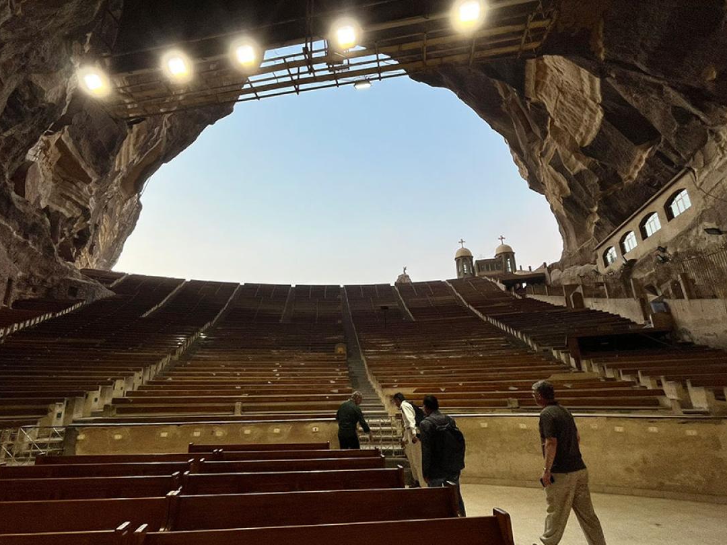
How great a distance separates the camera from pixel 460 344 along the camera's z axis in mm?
12335

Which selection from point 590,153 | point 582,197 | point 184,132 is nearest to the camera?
point 590,153

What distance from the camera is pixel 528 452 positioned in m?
4.88

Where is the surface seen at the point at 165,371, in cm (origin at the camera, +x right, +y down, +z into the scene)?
(-530, 264, 899)

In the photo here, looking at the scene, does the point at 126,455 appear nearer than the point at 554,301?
Yes

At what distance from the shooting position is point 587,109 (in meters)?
15.9

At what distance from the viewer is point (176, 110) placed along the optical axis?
1232cm

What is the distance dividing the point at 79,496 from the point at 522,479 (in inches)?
194

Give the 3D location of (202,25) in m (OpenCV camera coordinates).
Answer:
(-5.62, -8.58, 11.82)

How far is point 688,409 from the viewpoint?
19.4 ft

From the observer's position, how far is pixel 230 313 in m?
18.0

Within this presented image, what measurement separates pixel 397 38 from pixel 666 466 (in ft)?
40.0

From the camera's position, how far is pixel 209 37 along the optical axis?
1129 centimetres

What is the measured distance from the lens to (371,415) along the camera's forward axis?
6.29 m

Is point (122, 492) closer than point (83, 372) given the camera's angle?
Yes

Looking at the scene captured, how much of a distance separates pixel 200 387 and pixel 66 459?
178 inches

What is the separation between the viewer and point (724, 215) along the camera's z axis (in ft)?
38.7

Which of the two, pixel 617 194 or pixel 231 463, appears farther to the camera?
pixel 617 194

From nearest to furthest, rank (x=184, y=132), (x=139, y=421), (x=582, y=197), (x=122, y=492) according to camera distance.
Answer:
(x=122, y=492) < (x=139, y=421) < (x=582, y=197) < (x=184, y=132)

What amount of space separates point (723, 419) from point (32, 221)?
21.5 m

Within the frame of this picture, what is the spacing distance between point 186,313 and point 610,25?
1961 cm

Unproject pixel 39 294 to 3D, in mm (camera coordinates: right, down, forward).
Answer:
(-14967, 1027, 15069)

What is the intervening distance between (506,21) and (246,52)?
819 cm
